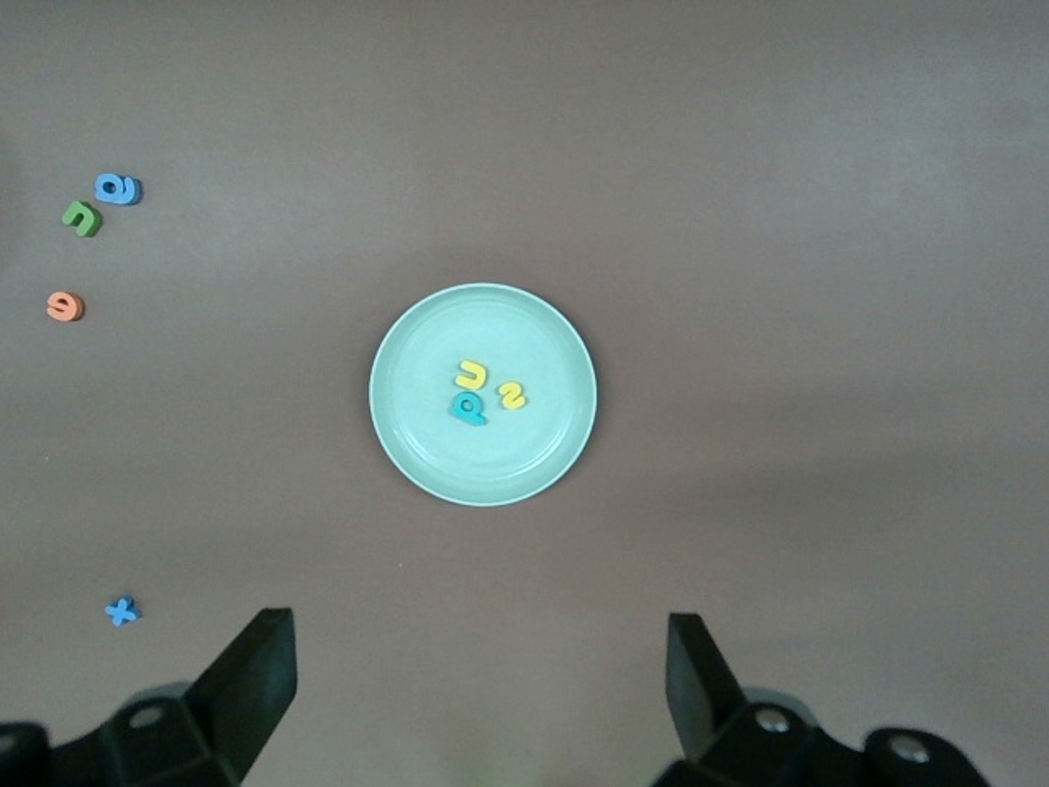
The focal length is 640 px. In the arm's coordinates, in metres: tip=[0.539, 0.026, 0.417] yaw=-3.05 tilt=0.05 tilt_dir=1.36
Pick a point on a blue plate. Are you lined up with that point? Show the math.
Blue plate: at (479, 446)
Spot straight below the gripper: (518, 390)
Gap right in the picture ≈ -0.037 m
Gap up in the picture ≈ -0.053 m
Picture right, in the arm's axes = (cos(yaw), sin(yaw)) = (cos(-3.05), sin(-3.05)) = (-0.996, -0.091)
Picture up, in the arm's axes = (-sin(yaw), cos(yaw)) = (0.091, -0.996)
Move = gap right · picture right + gap up · picture up = -0.037 · (-0.996, -0.091) + (-0.053) · (0.091, -0.996) = (0.032, 0.056) m
Goal = tip + move = (0.539, 0.026) + (0.032, 0.056) = (0.571, 0.082) m
Distance to move = √(0.032² + 0.056²) = 0.064 m
Lined up (within 0.02 m)? 0.064 ≥ 0.02, so no
